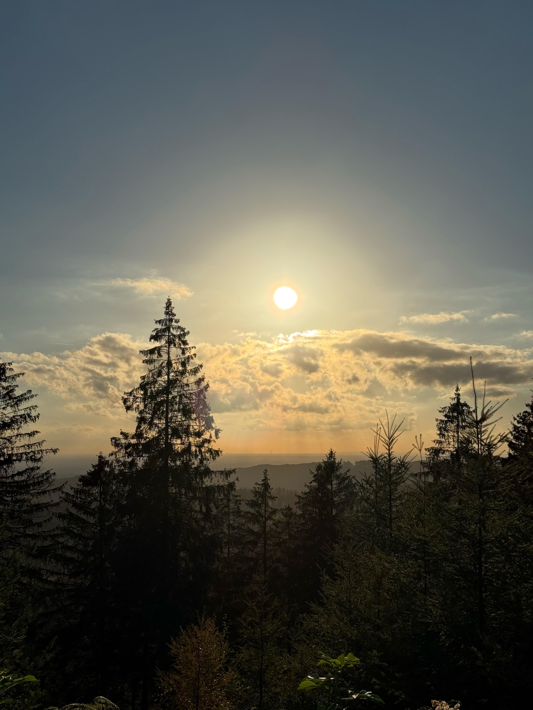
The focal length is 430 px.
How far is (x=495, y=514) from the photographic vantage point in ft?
31.2

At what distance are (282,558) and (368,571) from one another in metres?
22.7

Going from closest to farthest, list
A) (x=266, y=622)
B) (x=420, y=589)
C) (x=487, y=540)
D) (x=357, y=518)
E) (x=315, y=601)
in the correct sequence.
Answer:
(x=487, y=540)
(x=420, y=589)
(x=266, y=622)
(x=357, y=518)
(x=315, y=601)

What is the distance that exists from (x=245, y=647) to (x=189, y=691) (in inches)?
155

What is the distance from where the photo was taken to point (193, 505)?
2228cm

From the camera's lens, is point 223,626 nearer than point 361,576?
No

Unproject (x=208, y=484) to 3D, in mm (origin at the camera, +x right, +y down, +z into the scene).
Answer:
(-2999, 6707, 22344)

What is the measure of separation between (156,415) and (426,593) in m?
14.8

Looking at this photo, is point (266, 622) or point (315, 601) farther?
point (315, 601)

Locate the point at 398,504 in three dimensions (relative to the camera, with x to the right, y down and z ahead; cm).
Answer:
(557, 630, 1817)

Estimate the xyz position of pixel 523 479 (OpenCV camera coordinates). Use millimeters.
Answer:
(9120, 4431, 15281)

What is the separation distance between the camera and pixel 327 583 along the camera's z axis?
582 inches

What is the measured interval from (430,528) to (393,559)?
6.48ft

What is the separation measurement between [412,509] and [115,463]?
1430cm

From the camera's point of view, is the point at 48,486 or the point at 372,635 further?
the point at 48,486

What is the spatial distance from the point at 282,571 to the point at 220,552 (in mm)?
11401

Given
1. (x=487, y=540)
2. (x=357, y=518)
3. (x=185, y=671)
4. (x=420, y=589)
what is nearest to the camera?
(x=487, y=540)

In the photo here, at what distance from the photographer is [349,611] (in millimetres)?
12703

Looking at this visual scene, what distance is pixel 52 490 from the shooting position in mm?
19953

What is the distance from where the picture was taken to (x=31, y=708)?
30.1 feet

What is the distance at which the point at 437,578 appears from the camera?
33.5ft

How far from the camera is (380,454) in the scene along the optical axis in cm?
2059

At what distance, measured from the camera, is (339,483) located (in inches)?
1359
